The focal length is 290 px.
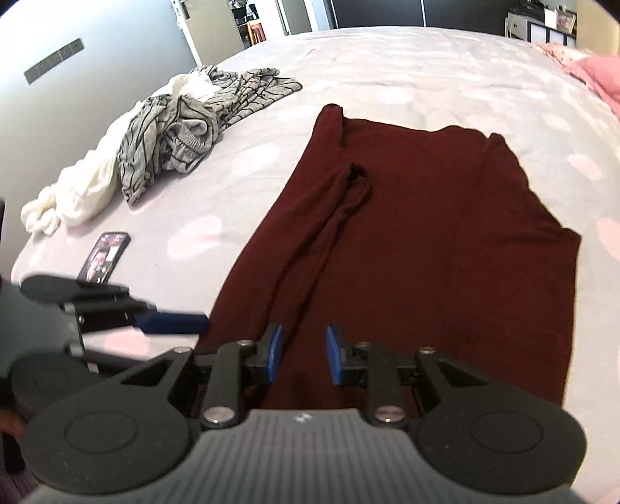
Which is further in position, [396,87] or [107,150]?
[396,87]

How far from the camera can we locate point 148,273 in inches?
12.25

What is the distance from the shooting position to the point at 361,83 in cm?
52.6

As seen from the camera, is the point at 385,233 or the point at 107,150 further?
the point at 107,150

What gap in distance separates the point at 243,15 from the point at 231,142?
174.61 inches

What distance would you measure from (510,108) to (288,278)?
1.698 ft

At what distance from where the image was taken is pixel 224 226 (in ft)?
1.07

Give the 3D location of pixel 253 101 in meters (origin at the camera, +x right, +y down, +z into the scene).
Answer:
(-0.109, -0.330, 0.531)

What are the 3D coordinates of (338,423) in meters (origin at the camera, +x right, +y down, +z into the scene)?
(0.007, 0.034, 0.053)

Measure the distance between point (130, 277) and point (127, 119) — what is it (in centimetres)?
35.4

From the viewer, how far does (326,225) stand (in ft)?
0.90

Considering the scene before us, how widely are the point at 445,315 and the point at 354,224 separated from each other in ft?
0.40

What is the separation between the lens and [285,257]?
249 mm

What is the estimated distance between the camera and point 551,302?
173mm

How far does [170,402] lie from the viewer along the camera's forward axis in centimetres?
6.0

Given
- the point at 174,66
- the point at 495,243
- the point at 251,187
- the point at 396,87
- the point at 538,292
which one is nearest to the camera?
the point at 538,292

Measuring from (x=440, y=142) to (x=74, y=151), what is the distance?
185.3 cm

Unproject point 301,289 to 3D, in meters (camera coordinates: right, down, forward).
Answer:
(-0.004, 0.024, 0.243)

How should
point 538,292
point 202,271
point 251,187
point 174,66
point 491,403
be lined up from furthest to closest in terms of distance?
point 174,66
point 251,187
point 202,271
point 538,292
point 491,403

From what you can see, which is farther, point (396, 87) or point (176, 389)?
point (396, 87)

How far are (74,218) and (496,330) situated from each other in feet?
2.01

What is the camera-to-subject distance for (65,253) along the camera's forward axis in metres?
0.41

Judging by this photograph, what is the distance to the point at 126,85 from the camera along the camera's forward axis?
1371 mm
